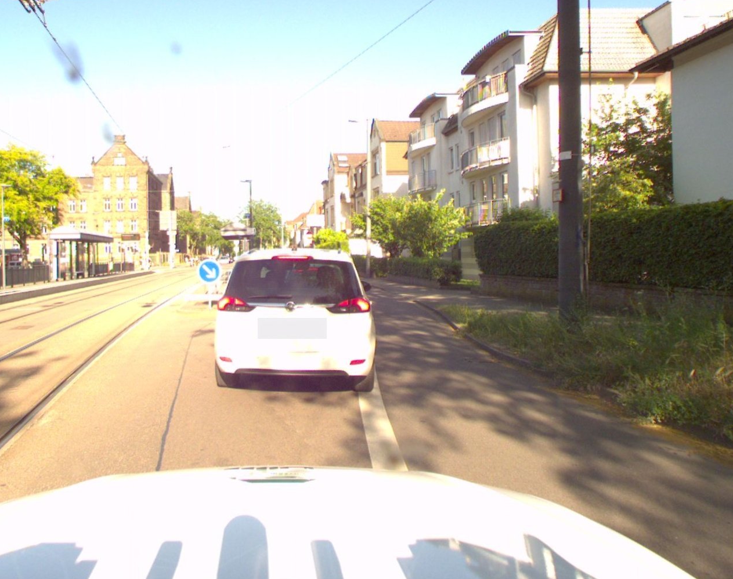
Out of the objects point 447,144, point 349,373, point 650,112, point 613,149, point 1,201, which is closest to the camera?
point 349,373

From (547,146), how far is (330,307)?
849 inches

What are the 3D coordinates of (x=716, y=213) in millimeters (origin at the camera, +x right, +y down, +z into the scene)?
(5829, -1344, 10956)

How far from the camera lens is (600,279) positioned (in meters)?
14.2

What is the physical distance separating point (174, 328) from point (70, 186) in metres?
50.3

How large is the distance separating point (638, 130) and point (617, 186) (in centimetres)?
338

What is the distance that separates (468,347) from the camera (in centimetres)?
1027

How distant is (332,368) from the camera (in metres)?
5.99

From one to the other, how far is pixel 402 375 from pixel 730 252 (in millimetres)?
6493

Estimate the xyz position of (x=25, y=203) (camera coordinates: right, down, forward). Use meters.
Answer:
(-31.58, -7.76, 46.81)

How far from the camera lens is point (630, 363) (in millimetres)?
6433

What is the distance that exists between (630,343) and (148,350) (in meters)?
6.69

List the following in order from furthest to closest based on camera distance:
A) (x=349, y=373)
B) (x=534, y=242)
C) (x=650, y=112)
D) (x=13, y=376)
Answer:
(x=650, y=112), (x=534, y=242), (x=13, y=376), (x=349, y=373)

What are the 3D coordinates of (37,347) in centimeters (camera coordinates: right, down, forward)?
(-564, 100, 883)

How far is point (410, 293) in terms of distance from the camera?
22327 mm

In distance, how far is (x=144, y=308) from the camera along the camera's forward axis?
16118mm

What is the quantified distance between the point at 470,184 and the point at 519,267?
573 inches

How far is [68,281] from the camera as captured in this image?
94.2 feet

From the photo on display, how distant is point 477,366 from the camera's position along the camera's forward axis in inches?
330

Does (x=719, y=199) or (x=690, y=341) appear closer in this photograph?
(x=690, y=341)

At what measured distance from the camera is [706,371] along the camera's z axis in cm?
551

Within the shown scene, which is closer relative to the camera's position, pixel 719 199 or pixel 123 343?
pixel 123 343

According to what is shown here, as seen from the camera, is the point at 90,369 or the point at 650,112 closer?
the point at 90,369
